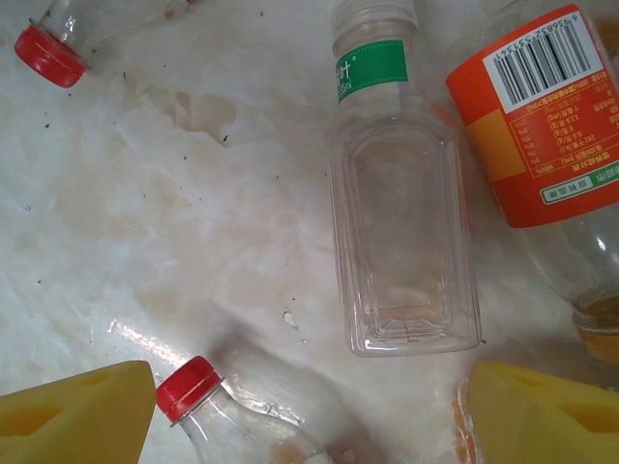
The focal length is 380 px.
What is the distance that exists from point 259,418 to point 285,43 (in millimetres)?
214

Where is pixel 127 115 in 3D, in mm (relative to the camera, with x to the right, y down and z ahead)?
(-110, -73, 228)

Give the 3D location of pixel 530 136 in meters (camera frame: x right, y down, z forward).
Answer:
(0.087, -0.039, 0.149)

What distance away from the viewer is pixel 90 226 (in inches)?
9.04

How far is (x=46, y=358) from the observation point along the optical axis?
0.23 meters

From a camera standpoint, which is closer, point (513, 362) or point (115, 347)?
point (513, 362)

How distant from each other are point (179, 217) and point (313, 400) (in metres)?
0.13

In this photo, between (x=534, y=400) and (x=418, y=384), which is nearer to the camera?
(x=534, y=400)

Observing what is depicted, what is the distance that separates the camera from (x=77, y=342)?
0.23 m

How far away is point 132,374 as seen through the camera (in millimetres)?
83

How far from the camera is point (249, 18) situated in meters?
0.22

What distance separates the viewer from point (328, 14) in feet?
0.70

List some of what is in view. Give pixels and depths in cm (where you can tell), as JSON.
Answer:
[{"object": "red-capped bottle", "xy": [227, 411], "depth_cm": 21.5}, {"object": "green-band bottle", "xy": [402, 241]}, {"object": "orange-label bottle", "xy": [537, 126], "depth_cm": 14.7}]

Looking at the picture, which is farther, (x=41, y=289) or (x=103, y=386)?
(x=41, y=289)

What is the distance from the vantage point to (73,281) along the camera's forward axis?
0.756 feet

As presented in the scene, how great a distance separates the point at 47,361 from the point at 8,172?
0.396ft

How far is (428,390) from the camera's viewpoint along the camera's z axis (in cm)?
20.4

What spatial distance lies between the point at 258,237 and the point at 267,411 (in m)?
0.10
